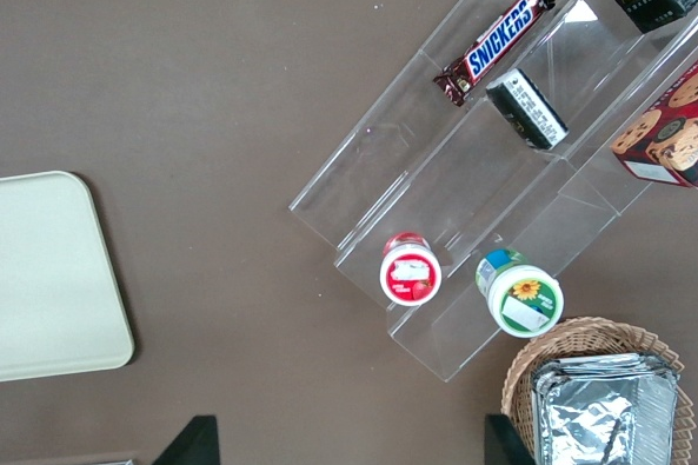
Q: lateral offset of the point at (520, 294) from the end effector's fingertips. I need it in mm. That's 114 mm to the right.
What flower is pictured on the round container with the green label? A yellow sunflower-like flower
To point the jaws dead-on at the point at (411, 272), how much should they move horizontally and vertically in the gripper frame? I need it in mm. 34 mm to the right and 12 mm up in the gripper's own frame.
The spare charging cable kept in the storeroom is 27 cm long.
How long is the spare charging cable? The spare charging cable is 27 cm long.
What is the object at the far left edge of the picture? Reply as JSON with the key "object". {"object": "white tray"}
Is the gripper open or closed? The gripper is open.
